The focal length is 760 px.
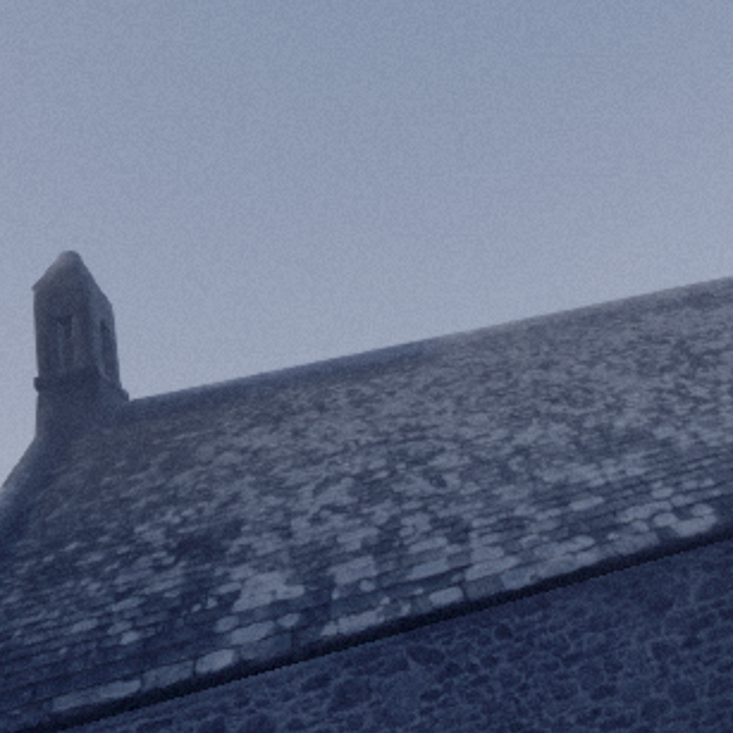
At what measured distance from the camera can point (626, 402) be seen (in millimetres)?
14187

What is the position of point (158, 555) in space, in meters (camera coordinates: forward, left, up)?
(12.93, 3.12, -2.94)

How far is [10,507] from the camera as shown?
15008 millimetres

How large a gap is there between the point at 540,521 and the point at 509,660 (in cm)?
213

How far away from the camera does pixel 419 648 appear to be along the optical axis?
34.3 ft

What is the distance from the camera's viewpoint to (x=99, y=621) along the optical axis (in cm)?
1178

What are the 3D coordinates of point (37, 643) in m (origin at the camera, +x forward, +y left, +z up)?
(11.67, 4.38, -3.78)

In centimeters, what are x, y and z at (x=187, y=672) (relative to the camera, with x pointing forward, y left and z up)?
(1046, 216, -386)

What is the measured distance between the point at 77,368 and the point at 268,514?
700 centimetres

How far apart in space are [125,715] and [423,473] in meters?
5.53

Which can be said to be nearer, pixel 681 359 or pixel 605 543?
pixel 605 543

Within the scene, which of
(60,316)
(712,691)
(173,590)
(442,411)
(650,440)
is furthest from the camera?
(60,316)

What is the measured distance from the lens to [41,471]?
16186 mm

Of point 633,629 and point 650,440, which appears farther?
point 650,440

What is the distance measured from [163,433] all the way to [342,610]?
7.29 m

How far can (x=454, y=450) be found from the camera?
45.7 feet

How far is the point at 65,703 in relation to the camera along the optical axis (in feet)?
34.4

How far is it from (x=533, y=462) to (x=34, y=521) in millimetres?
8740

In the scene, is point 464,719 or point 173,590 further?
point 173,590

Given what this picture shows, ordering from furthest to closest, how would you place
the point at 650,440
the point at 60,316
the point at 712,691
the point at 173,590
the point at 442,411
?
the point at 60,316
the point at 442,411
the point at 650,440
the point at 173,590
the point at 712,691

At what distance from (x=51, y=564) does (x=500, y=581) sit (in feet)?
23.8

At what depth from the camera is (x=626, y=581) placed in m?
10.6

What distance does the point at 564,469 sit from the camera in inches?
499
